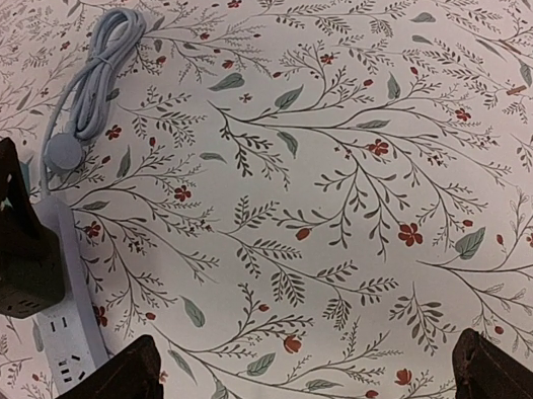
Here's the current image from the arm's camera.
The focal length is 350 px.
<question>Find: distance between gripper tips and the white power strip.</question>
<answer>Approximately 203 millimeters.</answer>
